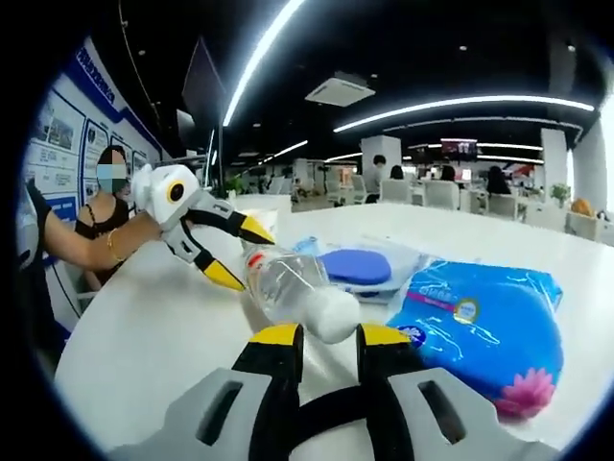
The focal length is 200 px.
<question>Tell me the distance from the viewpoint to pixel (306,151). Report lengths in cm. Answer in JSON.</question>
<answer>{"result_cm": 526}</answer>
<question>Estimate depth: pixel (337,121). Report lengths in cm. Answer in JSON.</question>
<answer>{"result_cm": 459}</answer>
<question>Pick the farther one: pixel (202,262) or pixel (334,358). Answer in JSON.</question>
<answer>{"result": "pixel (202,262)"}</answer>
